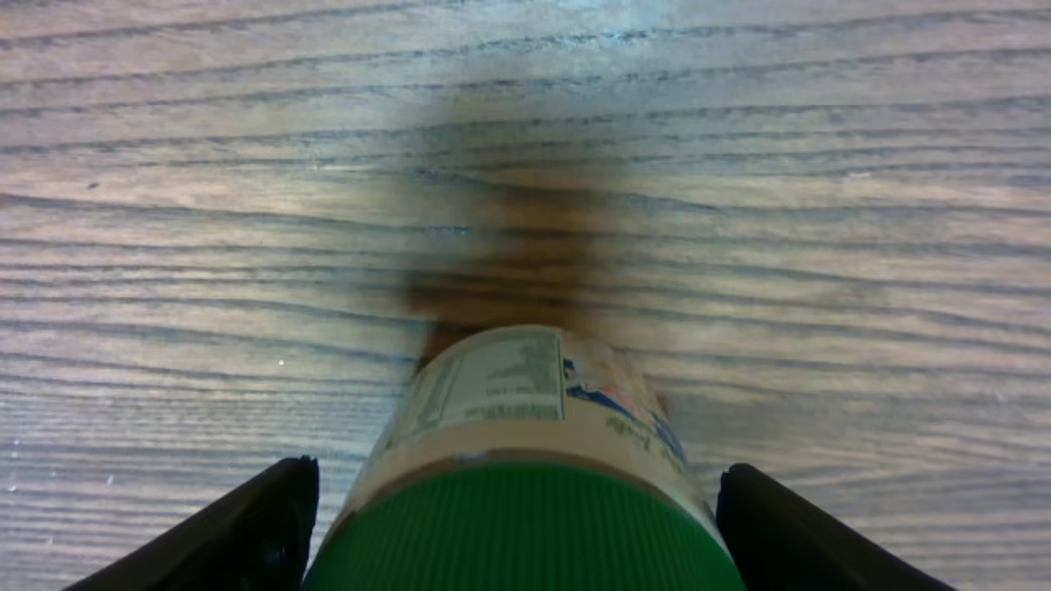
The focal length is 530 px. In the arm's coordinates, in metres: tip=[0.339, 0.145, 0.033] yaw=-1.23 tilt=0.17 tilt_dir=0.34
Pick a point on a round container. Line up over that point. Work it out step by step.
Round container: pixel (523, 491)
Spot straight below the gripper: (521, 391)
Gap right in the image ≈ 0.001 m
Gap up in the image ≈ 0.015 m (measured in the arm's xy plane; from this camera angle, the point appears below the landing spot)
Image right, in the arm's axes = (cos(yaw), sin(yaw)) = (cos(-1.23), sin(-1.23)) = (0.334, -0.942)
Image up, in the arm's axes = (-sin(yaw), cos(yaw)) = (0.942, 0.334)
Move = gap right * image right + gap up * image up = 0.001 * (0.334, -0.942) + 0.015 * (0.942, 0.334) = (0.014, 0.004) m
Goal = tip + move = (0.339, 0.145) + (0.014, 0.004) = (0.353, 0.149) m
Length of the move = sqrt(0.014^2 + 0.004^2) = 0.015 m
Lined up before moving (within 0.02 m)? 0.015 < 0.02, so yes
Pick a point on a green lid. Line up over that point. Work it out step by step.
Green lid: pixel (495, 526)
Spot straight below the gripper: (521, 391)
Gap right in the image ≈ -0.002 m
Gap up in the image ≈ 0.015 m (measured in the arm's xy plane; from this camera angle, the point appears below the landing spot)
Image right, in the arm's axes = (cos(yaw), sin(yaw)) = (cos(-1.23), sin(-1.23)) = (0.334, -0.942)
Image up, in the arm's axes = (-sin(yaw), cos(yaw)) = (0.942, 0.334)
Move = gap right * image right + gap up * image up = -0.002 * (0.334, -0.942) + 0.015 * (0.942, 0.334) = (0.013, 0.007) m
Goal = tip + move = (0.339, 0.145) + (0.013, 0.007) = (0.352, 0.152) m
Length of the move = sqrt(0.013^2 + 0.007^2) = 0.015 m
Lined up before moving (within 0.02 m)? 0.015 < 0.02, so yes
